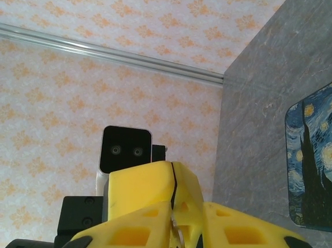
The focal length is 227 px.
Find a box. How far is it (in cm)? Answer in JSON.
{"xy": [329, 164], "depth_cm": 19.2}
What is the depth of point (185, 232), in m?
0.110
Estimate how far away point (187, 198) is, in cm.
9.9
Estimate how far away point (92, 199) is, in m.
0.157
